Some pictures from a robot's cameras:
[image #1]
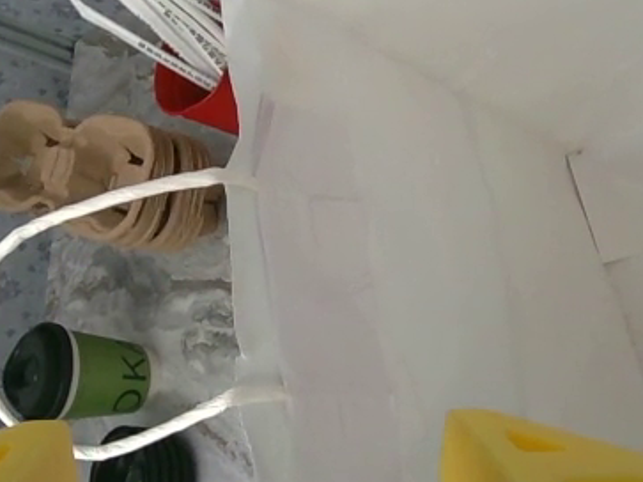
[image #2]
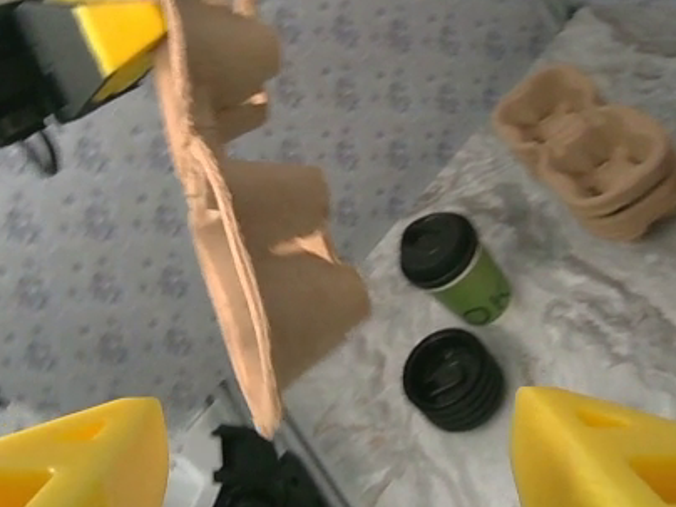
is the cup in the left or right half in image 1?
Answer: Left
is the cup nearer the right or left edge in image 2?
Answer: Right
